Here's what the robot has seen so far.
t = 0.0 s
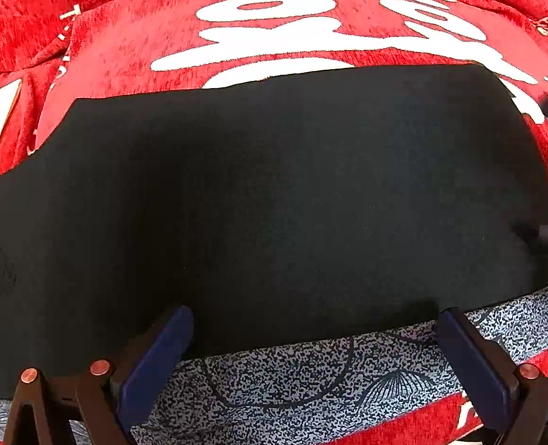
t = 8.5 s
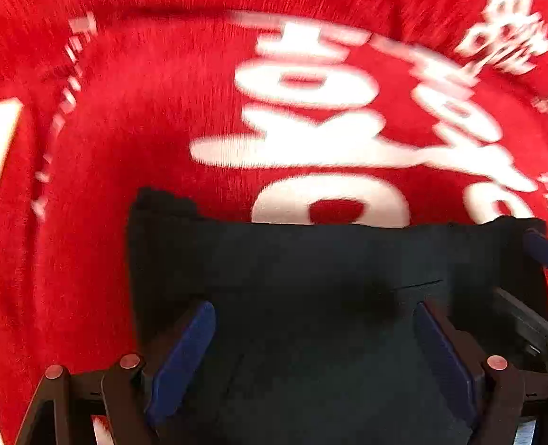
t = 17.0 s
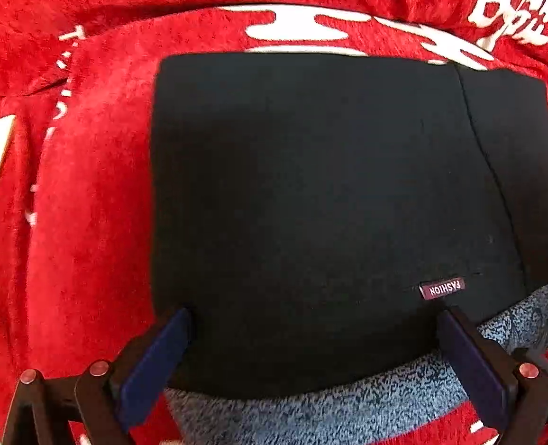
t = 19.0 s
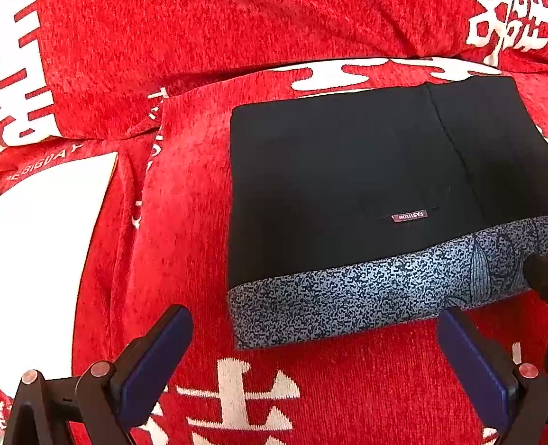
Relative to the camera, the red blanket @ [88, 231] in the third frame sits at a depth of 16.5 centimeters.
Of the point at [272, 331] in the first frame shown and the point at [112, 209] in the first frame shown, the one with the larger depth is the point at [112, 209] in the first frame shown.
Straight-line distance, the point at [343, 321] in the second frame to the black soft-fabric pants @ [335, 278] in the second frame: 2.2 centimeters.
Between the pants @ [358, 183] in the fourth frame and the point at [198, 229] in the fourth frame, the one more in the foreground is the pants @ [358, 183] in the fourth frame.
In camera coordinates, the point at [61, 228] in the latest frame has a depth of 31.1 centimeters.
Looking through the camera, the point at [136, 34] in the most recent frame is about 30.4 centimeters away.
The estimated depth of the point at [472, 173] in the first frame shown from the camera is 11.5 centimeters.
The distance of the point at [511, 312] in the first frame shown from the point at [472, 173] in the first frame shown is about 7.1 centimeters.
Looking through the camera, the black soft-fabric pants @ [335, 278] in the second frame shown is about 14.1 centimeters away.
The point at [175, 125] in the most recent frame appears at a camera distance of 38.3 centimeters.
